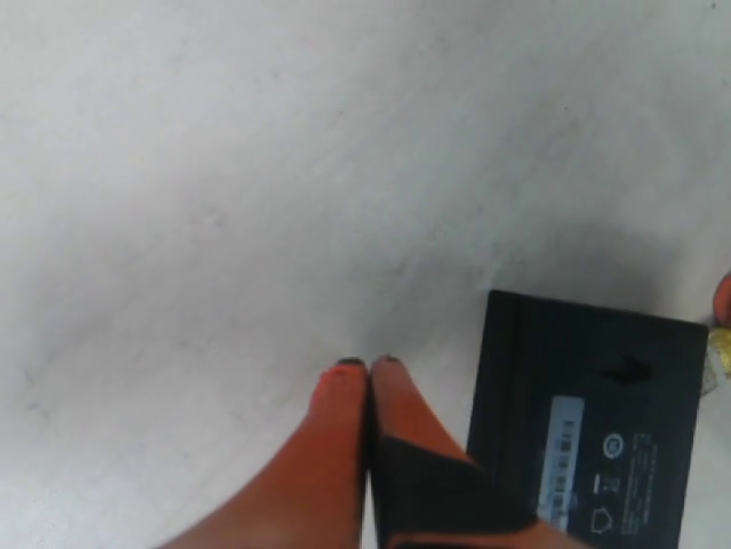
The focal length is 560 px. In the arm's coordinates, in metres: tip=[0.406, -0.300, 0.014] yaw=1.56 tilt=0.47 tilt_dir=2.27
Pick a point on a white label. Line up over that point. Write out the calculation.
White label: pixel (567, 408)
Where the gripper would land: (344, 376)
Gap right in the image ≈ 0.045 m
Gap up in the image ≈ -0.006 m
Image right, in the arm's axes = (cos(yaw), sin(yaw)) = (cos(1.56), sin(1.56)) = (0.011, 1.000)
Image up, in the arm's axes = (-sin(yaw), cos(yaw)) = (-1.000, 0.011)
Move = gap right × image right + gap up × image up = 0.045 × (0.011, 1.000) + (-0.006) × (-1.000, 0.011) = (0.006, 0.045) m
Goal = tip + move = (0.406, -0.300) + (0.006, 0.045) = (0.412, -0.255) m
Distance to move = √(0.006² + 0.045²) = 0.045 m
Lined up already (within 0.02 m)? 0.045 ≥ 0.02, so no
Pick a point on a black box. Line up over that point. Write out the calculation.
Black box: pixel (587, 394)
Where the gripper would land: (344, 376)
Gap right in the image ≈ 0.051 m
Gap up in the image ≈ -0.002 m
Image right, in the arm's axes = (cos(yaw), sin(yaw)) = (cos(1.56), sin(1.56)) = (0.011, 1.000)
Image up, in the arm's axes = (-sin(yaw), cos(yaw)) = (-1.000, 0.011)
Move = gap right × image right + gap up × image up = 0.051 × (0.011, 1.000) + (-0.002) × (-1.000, 0.011) = (0.003, 0.051) m
Goal = tip + move = (0.406, -0.300) + (0.003, 0.051) = (0.409, -0.249) m
Distance to move = √(0.003² + 0.051²) = 0.051 m
Lined up already (within 0.02 m)? 0.051 ≥ 0.02, so no
